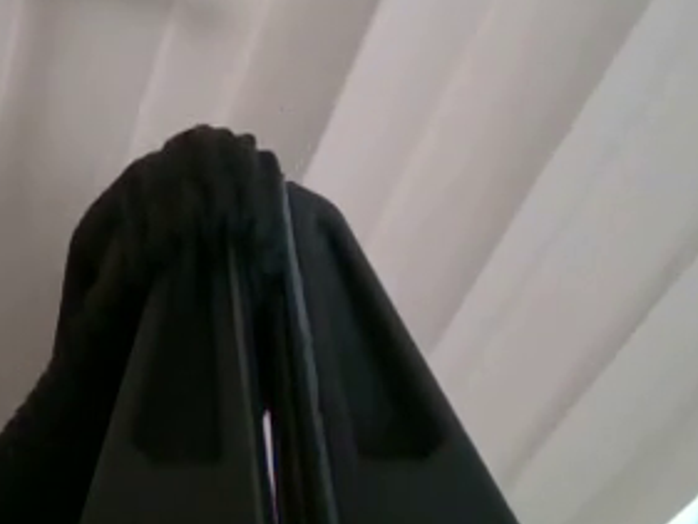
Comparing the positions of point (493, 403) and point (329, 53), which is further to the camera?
point (493, 403)

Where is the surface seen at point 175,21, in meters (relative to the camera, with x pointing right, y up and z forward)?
(-0.128, 0.180, 0.585)

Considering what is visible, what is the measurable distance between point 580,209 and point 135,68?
383 millimetres

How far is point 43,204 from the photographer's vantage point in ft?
2.26

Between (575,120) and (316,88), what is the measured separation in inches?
7.76

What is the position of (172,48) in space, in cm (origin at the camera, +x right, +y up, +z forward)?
(-13.3, 16.3, 59.9)

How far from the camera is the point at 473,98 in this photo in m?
0.64

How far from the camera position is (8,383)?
0.84 metres

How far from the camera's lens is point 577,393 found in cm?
87.3

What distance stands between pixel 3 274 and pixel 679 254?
62.0 centimetres

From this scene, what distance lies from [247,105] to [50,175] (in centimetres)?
18.7

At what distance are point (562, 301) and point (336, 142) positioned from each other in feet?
0.90

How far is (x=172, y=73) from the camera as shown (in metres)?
0.61

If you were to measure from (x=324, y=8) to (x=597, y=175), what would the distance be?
26.3 cm

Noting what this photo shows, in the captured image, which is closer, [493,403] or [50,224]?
[50,224]

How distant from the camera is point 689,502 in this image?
1021 millimetres

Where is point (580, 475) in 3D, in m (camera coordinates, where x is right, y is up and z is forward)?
(0.251, -0.238, 0.965)

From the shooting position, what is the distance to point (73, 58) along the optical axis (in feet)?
1.98

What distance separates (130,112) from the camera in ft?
2.06

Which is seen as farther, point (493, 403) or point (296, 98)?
point (493, 403)

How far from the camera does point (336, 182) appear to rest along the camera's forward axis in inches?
26.78
